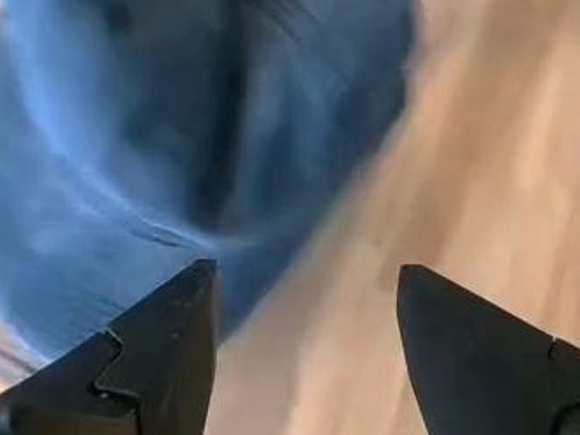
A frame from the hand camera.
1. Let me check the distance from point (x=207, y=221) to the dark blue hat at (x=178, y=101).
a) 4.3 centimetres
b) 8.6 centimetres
a)
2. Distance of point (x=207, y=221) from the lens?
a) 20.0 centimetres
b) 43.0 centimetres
a)
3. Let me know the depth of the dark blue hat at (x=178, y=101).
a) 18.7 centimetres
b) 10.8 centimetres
a)
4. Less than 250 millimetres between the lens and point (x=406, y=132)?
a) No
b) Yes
a)
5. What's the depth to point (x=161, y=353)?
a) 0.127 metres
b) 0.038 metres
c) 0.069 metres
c)
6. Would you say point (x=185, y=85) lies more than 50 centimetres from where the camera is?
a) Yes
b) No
b)
